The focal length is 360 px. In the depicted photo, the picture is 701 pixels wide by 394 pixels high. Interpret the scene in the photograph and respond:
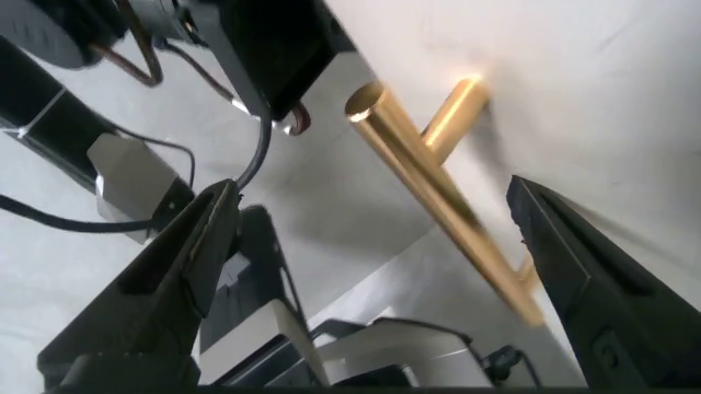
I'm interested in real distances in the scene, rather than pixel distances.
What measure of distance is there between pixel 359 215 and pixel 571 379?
522 millimetres

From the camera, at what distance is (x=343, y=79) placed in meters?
0.66

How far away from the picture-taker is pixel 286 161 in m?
0.73

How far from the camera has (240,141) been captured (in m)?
0.69

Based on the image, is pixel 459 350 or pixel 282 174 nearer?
pixel 459 350

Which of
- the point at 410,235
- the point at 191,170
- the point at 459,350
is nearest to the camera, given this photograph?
the point at 459,350

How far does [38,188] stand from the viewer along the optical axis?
0.62 metres

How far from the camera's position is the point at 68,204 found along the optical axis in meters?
0.65

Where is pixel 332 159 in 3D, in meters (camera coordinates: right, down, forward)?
(-0.033, -0.078, 0.755)

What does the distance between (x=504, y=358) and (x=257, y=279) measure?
357 mm

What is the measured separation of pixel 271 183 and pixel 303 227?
0.493ft

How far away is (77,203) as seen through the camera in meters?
0.66

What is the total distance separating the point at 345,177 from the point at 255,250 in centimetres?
34.8

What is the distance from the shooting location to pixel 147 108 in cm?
61.5

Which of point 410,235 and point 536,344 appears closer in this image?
point 536,344

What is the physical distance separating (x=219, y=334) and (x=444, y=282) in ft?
1.98

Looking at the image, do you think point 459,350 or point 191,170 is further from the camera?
point 191,170

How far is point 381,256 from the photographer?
99.5cm

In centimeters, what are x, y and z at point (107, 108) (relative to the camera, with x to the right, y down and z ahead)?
(-40.5, -14.8, 60.1)

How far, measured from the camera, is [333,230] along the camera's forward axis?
882 mm

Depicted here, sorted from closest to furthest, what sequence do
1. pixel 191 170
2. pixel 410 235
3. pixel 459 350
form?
pixel 459 350 → pixel 191 170 → pixel 410 235

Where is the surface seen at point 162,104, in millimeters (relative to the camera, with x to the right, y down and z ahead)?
(-320, -159, 616)

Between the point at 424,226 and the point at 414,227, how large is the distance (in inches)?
1.50
